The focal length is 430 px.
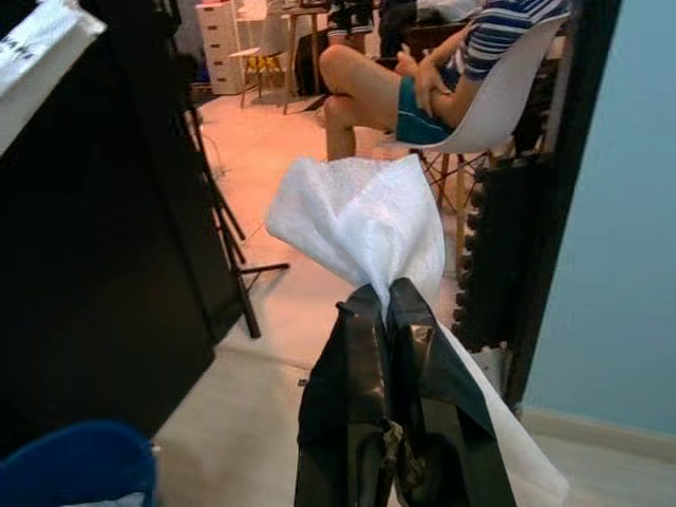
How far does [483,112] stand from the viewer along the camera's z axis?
112.8 centimetres

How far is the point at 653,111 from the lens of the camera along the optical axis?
1.791 feet

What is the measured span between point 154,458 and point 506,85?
1.12 m

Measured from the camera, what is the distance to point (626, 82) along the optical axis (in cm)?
53.8

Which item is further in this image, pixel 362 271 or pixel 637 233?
pixel 637 233

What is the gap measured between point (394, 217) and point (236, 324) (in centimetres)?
123.9

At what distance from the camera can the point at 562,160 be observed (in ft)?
2.09

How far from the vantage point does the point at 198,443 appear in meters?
0.97

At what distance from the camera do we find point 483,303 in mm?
990

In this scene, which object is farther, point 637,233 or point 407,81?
point 407,81

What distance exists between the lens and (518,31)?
0.97 meters

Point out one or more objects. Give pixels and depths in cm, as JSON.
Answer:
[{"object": "white tissue", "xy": [365, 226], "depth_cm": 10.4}]

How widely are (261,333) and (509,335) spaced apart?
0.68 metres

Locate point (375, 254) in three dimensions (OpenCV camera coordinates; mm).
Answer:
(9, 1, 103)

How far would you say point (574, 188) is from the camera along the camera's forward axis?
640 mm

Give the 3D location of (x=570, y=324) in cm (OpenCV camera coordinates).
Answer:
(41.9, 13.6, 76.7)

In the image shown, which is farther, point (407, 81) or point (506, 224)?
point (407, 81)

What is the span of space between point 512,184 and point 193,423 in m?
0.89
